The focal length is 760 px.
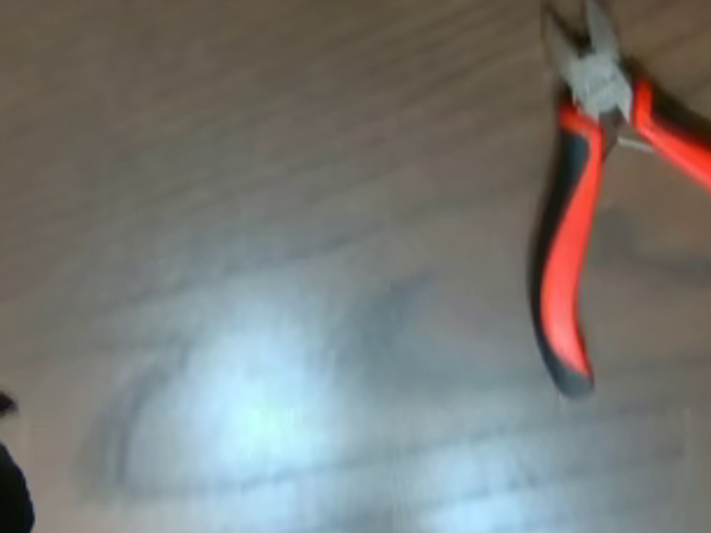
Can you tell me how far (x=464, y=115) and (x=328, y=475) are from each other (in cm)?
11.9

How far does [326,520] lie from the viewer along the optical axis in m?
0.246

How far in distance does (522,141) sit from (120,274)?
121 millimetres

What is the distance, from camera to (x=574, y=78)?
7.54 inches

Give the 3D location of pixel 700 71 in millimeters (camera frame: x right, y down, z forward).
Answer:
(93, -53, 198)

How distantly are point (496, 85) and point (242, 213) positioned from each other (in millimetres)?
79

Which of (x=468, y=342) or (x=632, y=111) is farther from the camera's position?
(x=468, y=342)

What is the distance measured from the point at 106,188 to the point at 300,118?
0.193ft

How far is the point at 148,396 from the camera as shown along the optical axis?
0.235m

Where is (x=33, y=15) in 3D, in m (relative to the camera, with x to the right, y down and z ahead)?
(-0.086, -0.067, 0.202)

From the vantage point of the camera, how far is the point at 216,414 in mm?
236

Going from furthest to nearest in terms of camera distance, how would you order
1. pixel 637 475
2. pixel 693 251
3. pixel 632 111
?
pixel 637 475, pixel 693 251, pixel 632 111

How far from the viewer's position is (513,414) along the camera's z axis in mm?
232

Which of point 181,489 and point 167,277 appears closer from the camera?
point 167,277

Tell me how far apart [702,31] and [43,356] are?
21.0 centimetres

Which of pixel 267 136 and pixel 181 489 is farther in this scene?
pixel 181 489

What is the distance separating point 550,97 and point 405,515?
137 millimetres

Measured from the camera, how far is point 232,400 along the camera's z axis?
23.4 cm

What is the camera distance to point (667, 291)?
218 millimetres

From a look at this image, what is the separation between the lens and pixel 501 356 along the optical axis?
8.90 inches

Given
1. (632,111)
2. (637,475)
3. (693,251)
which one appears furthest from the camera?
(637,475)

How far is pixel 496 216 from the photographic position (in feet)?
0.698

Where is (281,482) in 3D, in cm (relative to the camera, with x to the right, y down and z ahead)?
(-2.3, 6.8, 24.3)
